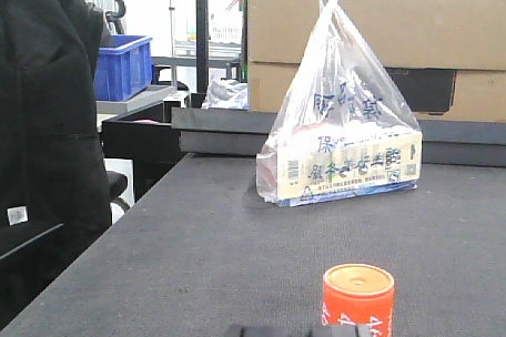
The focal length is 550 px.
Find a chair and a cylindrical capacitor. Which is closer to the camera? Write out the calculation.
Chair: at (13, 131), depth ≈ 93.4 cm
Cylindrical capacitor: at (357, 308), depth ≈ 33.4 cm
Comparison: 33.4 < 93.4
Closer to the camera: cylindrical capacitor
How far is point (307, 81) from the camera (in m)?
0.70
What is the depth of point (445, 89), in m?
0.91
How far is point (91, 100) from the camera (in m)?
1.02
